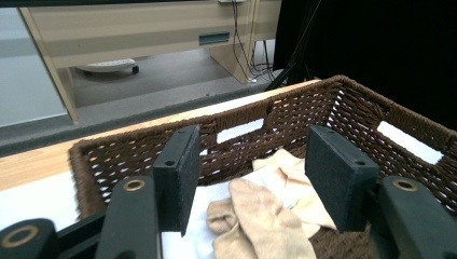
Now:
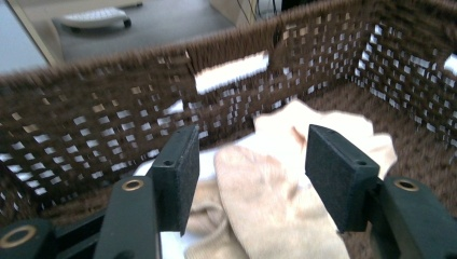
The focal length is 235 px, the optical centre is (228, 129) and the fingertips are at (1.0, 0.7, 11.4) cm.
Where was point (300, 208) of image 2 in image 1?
[283, 220]
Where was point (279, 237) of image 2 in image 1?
[269, 234]
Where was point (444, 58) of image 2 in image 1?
[377, 125]
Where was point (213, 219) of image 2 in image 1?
[230, 222]
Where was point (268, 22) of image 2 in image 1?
[263, 101]
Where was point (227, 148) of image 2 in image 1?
[236, 180]
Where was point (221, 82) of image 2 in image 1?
[232, 137]
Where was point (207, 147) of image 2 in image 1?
[220, 181]
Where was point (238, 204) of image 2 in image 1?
[245, 214]
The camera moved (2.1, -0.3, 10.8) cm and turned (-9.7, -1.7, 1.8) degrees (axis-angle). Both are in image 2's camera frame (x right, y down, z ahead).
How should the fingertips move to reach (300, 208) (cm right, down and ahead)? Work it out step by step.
Match in image 1: (283, 220)
Lens distortion: small
Without the rotation = (283, 220) rotated by (9.7, 1.7, -1.8) degrees = (290, 175)
Parallax in y = 175 - 208 = -33 px
Pixels from centre = 175 - 129 = 46 px
Depth = (focal length · move down - pixels from centre · move ahead) / parallax = (235 · (-0.3) - 46 · 10.8) / (-33) = (-70.5 - 496.8) / (-33) = -567.3 / (-33) = 17.2 cm
Right of the camera = (x - centre x) · depth / focal length = (300 - 228) · 17.2 / 235 = 5.3 cm
Down from the camera = (y - centre y) · depth / focal length = (208 - 129) · 17.2 / 235 = 5.8 cm
From the fingertips = (right, down, depth) - fingertips = (5.3, 5.8, 17.2) - (1.0, 0.7, 11.4) = (4.3, 5.1, 5.8) cm
Between the fingers? no
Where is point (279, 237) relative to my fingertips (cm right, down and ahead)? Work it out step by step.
Match in image 1: (269, 234)
Lens distortion: small
Without the rotation = (269, 234) rotated by (9.7, 1.7, -1.8) degrees = (276, 188)
Parallax in y = 188 - 237 = -49 px
Pixels from centre = 188 - 129 = 59 px
Depth = (focal length · move down - pixels from centre · move ahead) / parallax = (235 · (-0.3) - 59 · 10.8) / (-49) = (-70.5 - 637.2) / (-49) = -707.7 / (-49) = 14.4 cm
Right of the camera = (x - centre x) · depth / focal length = (279 - 228) · 14.4 / 235 = 3.1 cm
Down from the camera = (y - centre y) · depth / focal length = (237 - 129) · 14.4 / 235 = 6.6 cm
From the fingertips = (right, down, depth) - fingertips = (3.1, 6.6, 14.4) - (1.0, 0.7, 11.4) = (2.1, 5.9, 3.0) cm
Between the fingers? no
